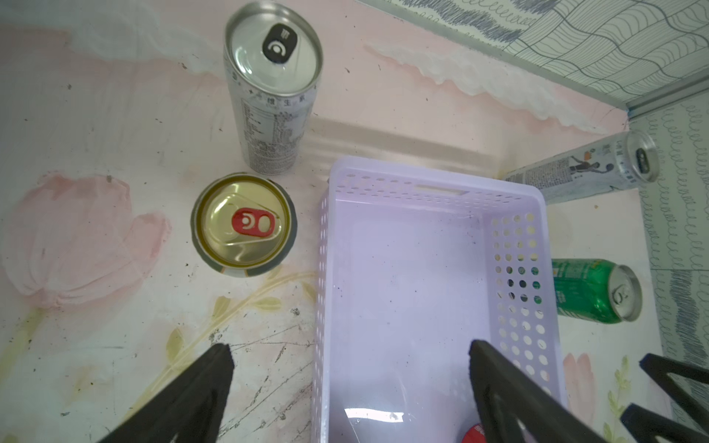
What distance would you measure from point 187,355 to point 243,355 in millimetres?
47

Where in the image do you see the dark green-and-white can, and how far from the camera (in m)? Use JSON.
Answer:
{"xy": [243, 226], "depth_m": 0.150}

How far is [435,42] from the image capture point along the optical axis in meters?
0.384

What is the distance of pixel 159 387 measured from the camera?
21.5 centimetres

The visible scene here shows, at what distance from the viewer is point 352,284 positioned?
28.2 centimetres

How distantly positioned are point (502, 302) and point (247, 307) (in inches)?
12.05

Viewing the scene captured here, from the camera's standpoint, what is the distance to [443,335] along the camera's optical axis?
1.016 ft

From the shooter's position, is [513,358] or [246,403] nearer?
[246,403]

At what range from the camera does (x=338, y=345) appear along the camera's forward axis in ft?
0.876

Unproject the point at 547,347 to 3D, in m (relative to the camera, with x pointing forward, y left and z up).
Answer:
(0.268, -0.213, -0.133)

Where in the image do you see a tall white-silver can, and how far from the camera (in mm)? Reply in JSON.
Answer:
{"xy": [272, 88], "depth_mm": 138}

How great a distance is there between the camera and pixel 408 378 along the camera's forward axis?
287mm

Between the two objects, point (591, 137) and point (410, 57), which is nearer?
point (410, 57)

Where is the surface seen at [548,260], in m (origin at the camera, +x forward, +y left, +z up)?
(0.276, -0.221, -0.046)

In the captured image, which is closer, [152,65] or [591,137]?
[152,65]

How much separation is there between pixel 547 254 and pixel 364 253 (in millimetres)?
203

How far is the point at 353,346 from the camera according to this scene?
27.2 cm

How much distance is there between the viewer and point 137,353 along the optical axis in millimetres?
214
